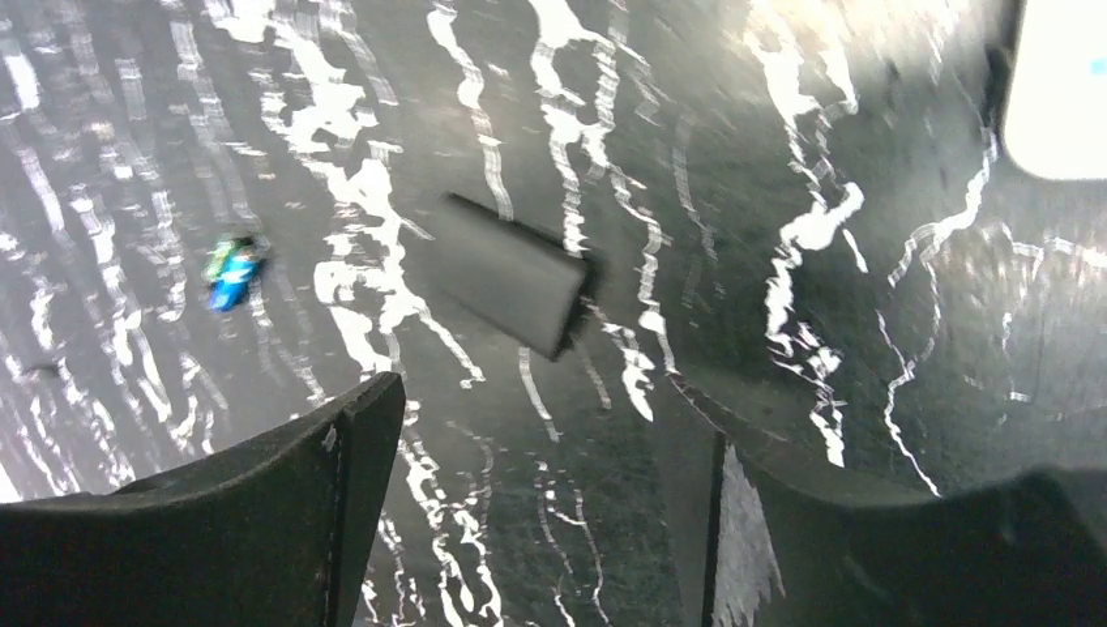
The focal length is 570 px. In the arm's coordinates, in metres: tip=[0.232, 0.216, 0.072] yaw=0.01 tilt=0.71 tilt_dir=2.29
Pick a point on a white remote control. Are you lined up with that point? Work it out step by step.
White remote control: at (1055, 116)
Where the gripper would land, going straight down: (609, 320)
Gap right in the picture ≈ 0.103 m
Gap up in the picture ≈ 0.067 m
Picture right, in the arm's axes = (cos(yaw), sin(yaw)) = (cos(0.01), sin(0.01)) = (1.000, 0.010)
Picture up, in the arm's axes = (-sin(yaw), cos(yaw)) = (-0.010, 1.000)
Move = gap right × picture right + gap up × picture up = 0.103 × (1.000, 0.010) + 0.067 × (-0.010, 1.000) = (0.102, 0.068) m
New position = tip + move = (0.232, 0.216) + (0.102, 0.068) = (0.334, 0.284) m
Distance to move = √(0.102² + 0.068²) = 0.123 m
Lined up (within 0.02 m)? 0.123 ≥ 0.02, so no
